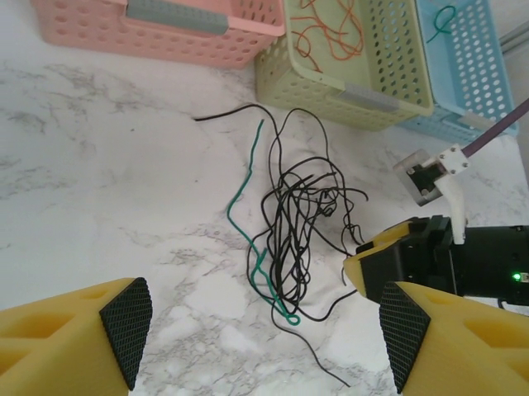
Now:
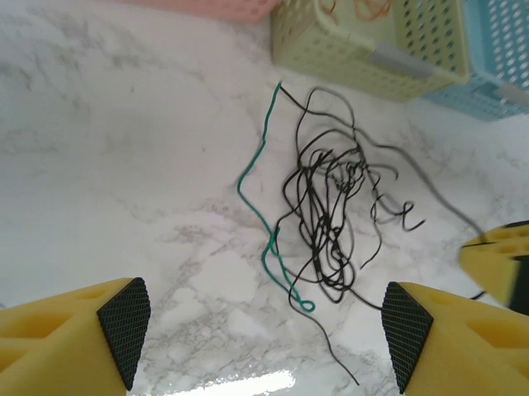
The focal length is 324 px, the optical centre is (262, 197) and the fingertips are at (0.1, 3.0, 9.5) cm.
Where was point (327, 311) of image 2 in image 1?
[314, 325]
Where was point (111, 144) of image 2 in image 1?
[114, 178]
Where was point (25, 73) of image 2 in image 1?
[40, 119]
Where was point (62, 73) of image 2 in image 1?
[72, 119]
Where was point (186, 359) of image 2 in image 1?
[182, 373]
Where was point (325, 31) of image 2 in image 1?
[300, 75]
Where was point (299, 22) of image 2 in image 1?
[278, 67]
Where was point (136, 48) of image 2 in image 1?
[136, 94]
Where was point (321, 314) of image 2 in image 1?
[307, 329]
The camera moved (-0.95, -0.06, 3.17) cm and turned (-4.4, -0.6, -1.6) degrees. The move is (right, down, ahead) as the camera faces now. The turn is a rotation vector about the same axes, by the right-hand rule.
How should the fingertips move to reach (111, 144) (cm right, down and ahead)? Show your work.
In image 1: (114, 178)
Lens distortion: small
Without the rotation = (114, 178) rotated by (4.4, 0.6, 1.6) degrees = (118, 149)
Disparity in x = 118 - 111 = 7 px, too small to triangulate
Depth by eye ≈ 24.4 cm
Right of the camera = (x - centre x) × depth / focal length = (111 - 262) × 24.4 / 324 = -11.4 cm
Down from the camera = (y - centre y) × depth / focal length = (144 - 197) × 24.4 / 324 = -4.0 cm
Offset = (right, down, depth) - fingertips = (-11.4, -4.0, 24.4) - (0.1, 3.0, 9.5) = (-11.5, -7.0, 14.9) cm
Would closing now pinch that exact spot? no
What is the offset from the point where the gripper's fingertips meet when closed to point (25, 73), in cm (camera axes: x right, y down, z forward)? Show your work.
In image 1: (40, 119)
Lens distortion: small
Without the rotation = (40, 119) rotated by (4.4, 0.6, 1.6) degrees = (43, 87)
Disparity in x = 43 - 25 = 18 px
Pixels from centre = 43 - 262 = -219 px
Depth = (focal length × move right - pixels from centre × move ahead) / disparity = (324 × (-0.95) - (-219) × 3.17) / 18 = (-307.8 - (-694.23)) / 18 = 386.43 / 18 = 21.5 cm
Right of the camera ≈ -16.1 cm
Down from the camera ≈ -8.4 cm
Offset = (right, down, depth) - fingertips = (-16.1, -8.4, 21.5) - (0.1, 3.0, 9.5) = (-16.2, -11.4, 12.0) cm
Would closing now pinch that exact spot? no
